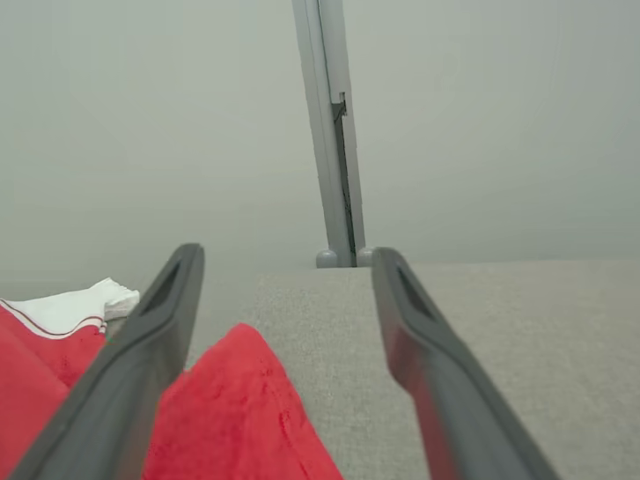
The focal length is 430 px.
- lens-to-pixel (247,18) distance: 60.2 centimeters
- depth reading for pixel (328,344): 32.0 centimeters
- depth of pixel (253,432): 23.9 centimeters
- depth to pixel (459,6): 55.3 centimeters
